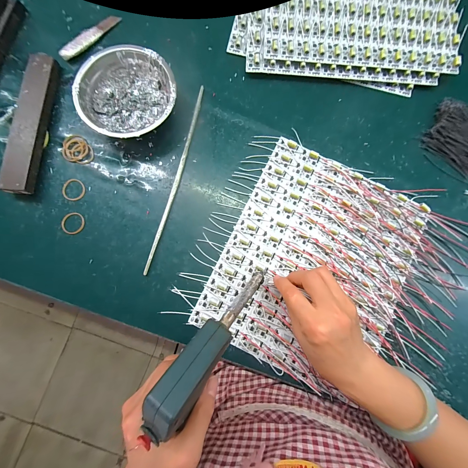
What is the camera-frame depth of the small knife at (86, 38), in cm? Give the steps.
Edge pixels: (62, 58), (116, 16)
True size parallel to the image plane ≈ 10.1 cm
Size in pixels = √((116 − 62)² + (58 − 16)²) = 68 px
Focal length ≈ 220 px
Distance from the camera = focal length × true size ÷ size in pixels = 220 × 10.1 ÷ 68 = 32.7 cm
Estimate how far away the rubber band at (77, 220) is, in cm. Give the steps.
Edge pixels: (60, 223), (85, 223)
True size parallel to the image plane ≈ 3.3 cm
Size in pixels = 85 − 60 = 25 px
Distance from the camera = focal length × true size ÷ size in pixels = 220 × 3.3 ÷ 25 = 29.0 cm
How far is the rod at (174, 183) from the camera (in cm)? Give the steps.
Edge pixels: (203, 90), (147, 274)
True size parallel to the image plane ≈ 26.9 cm
Size in pixels = √((203 − 147)² + (274 − 90)²) = 192 px
Distance from the camera = focal length × true size ÷ size in pixels = 220 × 26.9 ÷ 192 = 30.8 cm
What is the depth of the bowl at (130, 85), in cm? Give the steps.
Edge pixels: (71, 91), (177, 91)
True size parallel to the image plane ≈ 14.4 cm
Size in pixels = 177 − 71 = 106 px
Distance from the camera = focal length × true size ÷ size in pixels = 220 × 14.4 ÷ 106 = 29.9 cm
